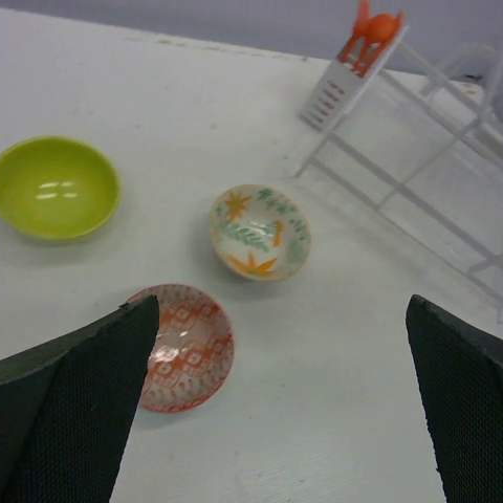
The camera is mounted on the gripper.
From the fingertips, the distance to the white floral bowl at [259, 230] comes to 37.0 centimeters.
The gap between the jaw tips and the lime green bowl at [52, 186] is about 37.6 centimeters.
